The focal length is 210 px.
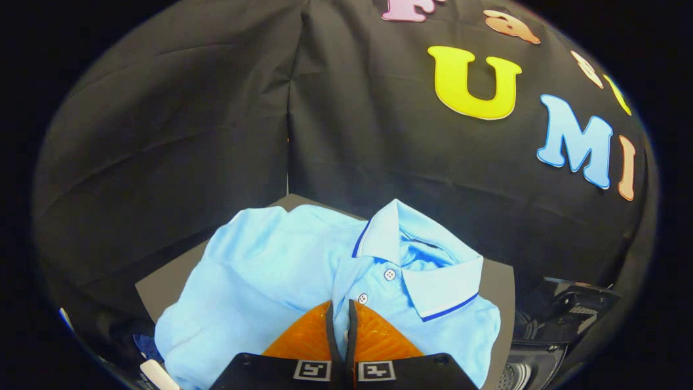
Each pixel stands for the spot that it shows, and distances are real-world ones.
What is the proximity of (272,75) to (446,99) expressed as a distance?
59.6cm

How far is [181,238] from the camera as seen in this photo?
1.978ft

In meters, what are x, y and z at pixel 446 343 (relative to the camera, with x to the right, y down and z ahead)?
(0.073, 0.119, 0.104)

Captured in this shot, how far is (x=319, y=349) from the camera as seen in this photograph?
0.238 ft

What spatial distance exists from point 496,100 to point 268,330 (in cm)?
86.0

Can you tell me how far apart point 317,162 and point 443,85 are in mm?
557

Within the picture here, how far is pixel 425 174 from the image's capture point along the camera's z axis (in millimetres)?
728

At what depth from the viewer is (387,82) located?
2.079 feet

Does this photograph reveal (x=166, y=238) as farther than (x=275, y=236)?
Yes

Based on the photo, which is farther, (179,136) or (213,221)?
(213,221)

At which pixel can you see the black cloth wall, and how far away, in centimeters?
(184, 125), 49.0 centimeters

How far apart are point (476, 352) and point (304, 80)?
85.0cm

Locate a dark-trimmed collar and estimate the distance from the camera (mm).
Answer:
[427, 269], 182 mm

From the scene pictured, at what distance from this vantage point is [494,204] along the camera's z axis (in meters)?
0.65

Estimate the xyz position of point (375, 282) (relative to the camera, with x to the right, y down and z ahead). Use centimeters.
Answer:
(2.5, 8.4, 16.6)

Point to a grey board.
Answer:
(168, 282)

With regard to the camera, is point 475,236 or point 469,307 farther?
point 475,236

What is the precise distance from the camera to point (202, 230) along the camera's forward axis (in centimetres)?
66.1

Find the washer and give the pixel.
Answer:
(528,368)

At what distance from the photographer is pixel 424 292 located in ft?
0.50

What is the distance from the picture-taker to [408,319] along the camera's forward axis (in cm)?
13.2
